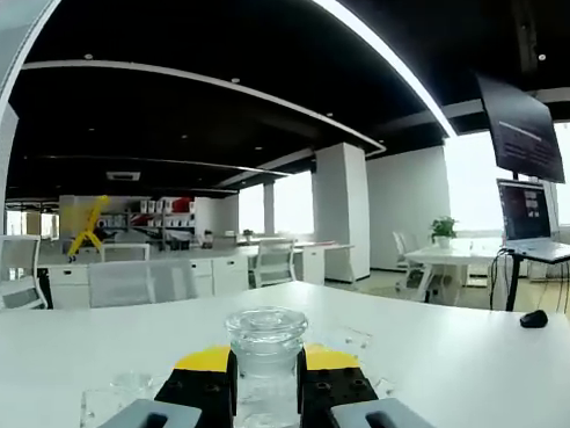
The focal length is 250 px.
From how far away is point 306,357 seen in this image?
84 millimetres

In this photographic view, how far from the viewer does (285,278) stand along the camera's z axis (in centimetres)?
271.2

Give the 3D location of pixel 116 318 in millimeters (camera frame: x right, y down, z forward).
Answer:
(-519, 321, 576)

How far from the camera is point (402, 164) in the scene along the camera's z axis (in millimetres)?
4788

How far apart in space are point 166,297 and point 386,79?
331.5cm

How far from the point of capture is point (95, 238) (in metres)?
1.773

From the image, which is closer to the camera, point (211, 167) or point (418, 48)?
point (418, 48)

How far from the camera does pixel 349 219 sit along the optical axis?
4.229 m

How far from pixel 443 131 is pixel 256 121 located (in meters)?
3.482

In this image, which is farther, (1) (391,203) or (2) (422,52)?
(1) (391,203)

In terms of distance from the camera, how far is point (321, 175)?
474.5 cm

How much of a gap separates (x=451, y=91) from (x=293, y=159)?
3545mm

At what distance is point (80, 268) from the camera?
4.841ft

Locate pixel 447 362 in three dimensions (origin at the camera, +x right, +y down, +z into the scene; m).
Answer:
(0.326, 0.280, 0.332)

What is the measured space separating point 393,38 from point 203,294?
3.259 meters

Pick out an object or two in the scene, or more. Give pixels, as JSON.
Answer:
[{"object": "wall screen", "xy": [520, 125]}, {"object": "black mouse", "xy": [534, 318]}, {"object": "clear glass reagent bottle", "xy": [265, 389]}, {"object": "laptop", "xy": [528, 219]}]

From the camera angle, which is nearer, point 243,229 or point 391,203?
point 391,203

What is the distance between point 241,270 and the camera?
2429mm
